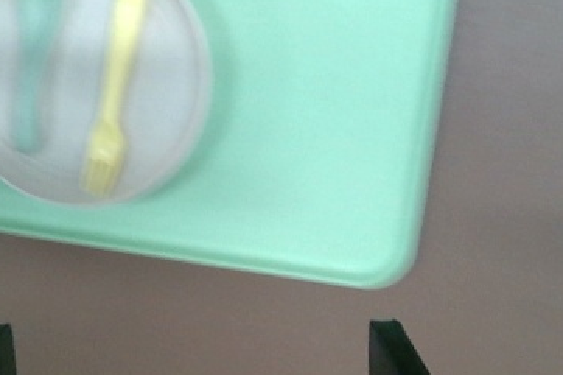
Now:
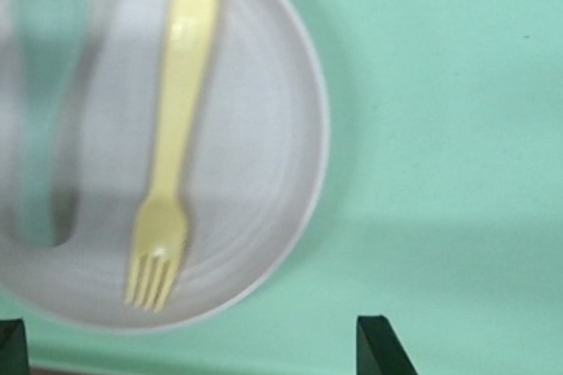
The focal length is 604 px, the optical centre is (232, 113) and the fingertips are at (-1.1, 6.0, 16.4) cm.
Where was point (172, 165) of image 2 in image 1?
[114, 102]
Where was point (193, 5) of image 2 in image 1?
out of view
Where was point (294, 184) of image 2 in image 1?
[191, 114]
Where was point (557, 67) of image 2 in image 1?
[358, 47]
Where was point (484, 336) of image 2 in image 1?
[314, 220]
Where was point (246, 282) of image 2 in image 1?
[158, 176]
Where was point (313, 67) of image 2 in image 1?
[203, 42]
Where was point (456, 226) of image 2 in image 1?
[295, 144]
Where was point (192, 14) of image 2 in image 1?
[129, 4]
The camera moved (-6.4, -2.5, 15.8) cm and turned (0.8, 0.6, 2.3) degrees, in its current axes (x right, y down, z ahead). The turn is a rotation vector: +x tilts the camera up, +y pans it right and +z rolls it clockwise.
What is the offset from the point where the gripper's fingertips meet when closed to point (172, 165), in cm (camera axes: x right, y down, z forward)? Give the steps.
In image 1: (114, 102)
Lens distortion: small
With the camera's turn undone = (114, 102) rotated by (-0.8, -0.6, -2.3) degrees = (107, 115)
Disparity in x = 107 - 172 = -65 px
Pixels from centre = 107 - 232 = -125 px
Depth = (focal length * move right - pixels from centre * move ahead) / disparity = (604 * (-6.4) - (-125) * 15.8) / (-65) = (-3865.6 - (-1975)) / (-65) = -1890.6 / (-65) = 29.1 cm
Right of the camera = (x - centre x) * depth / focal length = (172 - 232) * 29.1 / 604 = -2.9 cm
Down from the camera = (y - centre y) * depth / focal length = (165 - 113) * 29.1 / 604 = 2.5 cm
Offset = (right, down, depth) - fingertips = (-2.9, 2.5, 29.1) - (-1.1, 6.0, 16.4) = (-1.8, -3.5, 12.7) cm
If I closed now, would that point be between the fingertips? no
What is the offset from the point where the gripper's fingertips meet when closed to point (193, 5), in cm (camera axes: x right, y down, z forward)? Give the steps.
In image 1: out of view, so can't triangulate
Depth by eye: about 27.7 cm
Right of the camera = (x - centre x) * depth / focal length = (193 - 232) * 27.7 / 604 = -1.8 cm
Down from the camera = (y - centre y) * depth / focal length = (5 - 113) * 27.7 / 604 = -5.0 cm
Offset = (right, down, depth) - fingertips = (-1.8, -5.0, 27.7) - (-1.1, 6.0, 16.4) = (-0.7, -11.0, 11.3) cm
If I closed now, would that point be between the fingertips? no
